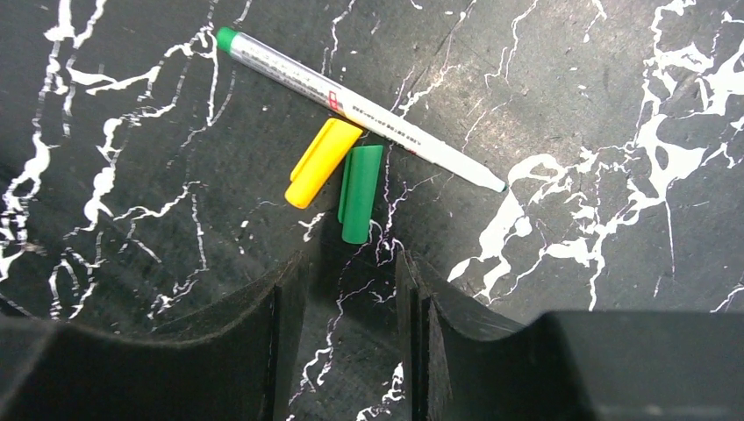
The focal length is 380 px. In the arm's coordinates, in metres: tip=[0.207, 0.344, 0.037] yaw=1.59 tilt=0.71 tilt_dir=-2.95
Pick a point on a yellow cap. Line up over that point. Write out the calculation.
Yellow cap: pixel (337, 136)
Going straight down, the gripper lands at: (360, 244)
Gap right in the picture ≈ -0.007 m
Gap up in the picture ≈ 0.047 m
Picture right, in the arm's axes = (cos(yaw), sin(yaw)) = (cos(1.59), sin(1.59)) = (-0.019, 1.000)
Picture up, in the arm's axes = (-sin(yaw), cos(yaw)) = (-1.000, -0.019)
Move = gap right * picture right + gap up * picture up = -0.007 * (-0.019, 1.000) + 0.047 * (-1.000, -0.019) = (-0.047, -0.008) m
Target = tip + move = (0.207, 0.344) + (-0.047, -0.008) = (0.160, 0.336) m
Distance to move = sqrt((-0.047)^2 + (-0.008)^2) = 0.048 m
Already lined up (within 0.02 m)? 0.048 >= 0.02, so no
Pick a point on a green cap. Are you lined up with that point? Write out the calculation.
Green cap: pixel (365, 155)
Going straight down, the gripper lands at: (360, 244)
Gap right in the picture ≈ 0.005 m
Gap up in the picture ≈ 0.039 m
Picture right, in the arm's axes = (cos(yaw), sin(yaw)) = (cos(1.59), sin(1.59)) = (-0.019, 1.000)
Picture up, in the arm's axes = (-sin(yaw), cos(yaw)) = (-1.000, -0.019)
Move = gap right * picture right + gap up * picture up = 0.005 * (-0.019, 1.000) + 0.039 * (-1.000, -0.019) = (-0.039, 0.004) m
Target = tip + move = (0.207, 0.344) + (-0.039, 0.004) = (0.168, 0.348) m
Distance to move = sqrt((-0.039)^2 + 0.004^2) = 0.039 m
Lined up (within 0.02 m)? 0.039 >= 0.02, so no
